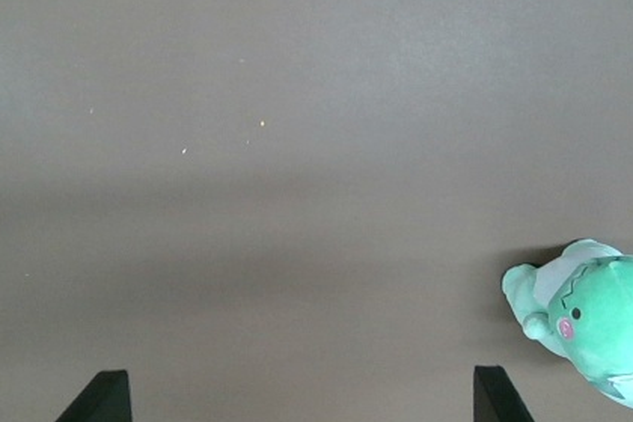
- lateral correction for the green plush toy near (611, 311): right
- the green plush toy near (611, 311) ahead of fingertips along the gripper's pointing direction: 240 mm
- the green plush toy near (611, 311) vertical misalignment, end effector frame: down 71 mm
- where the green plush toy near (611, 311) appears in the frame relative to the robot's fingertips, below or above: above
